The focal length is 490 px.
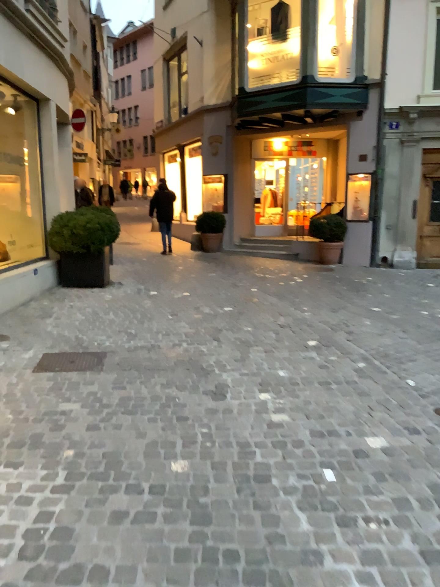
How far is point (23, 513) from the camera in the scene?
2.00 meters

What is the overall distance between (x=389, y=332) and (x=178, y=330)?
6.92ft

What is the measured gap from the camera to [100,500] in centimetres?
210

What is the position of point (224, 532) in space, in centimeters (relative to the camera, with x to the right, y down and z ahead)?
(2, 96, 192)

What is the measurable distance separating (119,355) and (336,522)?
251 centimetres

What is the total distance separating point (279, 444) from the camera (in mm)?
2645

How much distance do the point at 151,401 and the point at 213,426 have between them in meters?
0.52

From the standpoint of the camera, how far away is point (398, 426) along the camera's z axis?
112 inches

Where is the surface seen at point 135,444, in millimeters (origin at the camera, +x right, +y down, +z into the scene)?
(-444, 835, 2590)

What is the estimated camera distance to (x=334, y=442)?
2.66 metres

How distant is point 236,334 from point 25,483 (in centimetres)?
281

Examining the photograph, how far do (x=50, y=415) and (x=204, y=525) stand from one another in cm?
136

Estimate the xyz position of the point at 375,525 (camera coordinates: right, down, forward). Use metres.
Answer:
(0.63, 0.96, 1.98)

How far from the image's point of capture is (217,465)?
242cm

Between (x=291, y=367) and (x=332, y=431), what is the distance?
1109 millimetres

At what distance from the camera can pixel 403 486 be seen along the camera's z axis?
2.25m

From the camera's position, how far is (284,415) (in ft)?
9.88

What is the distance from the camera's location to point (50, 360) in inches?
154
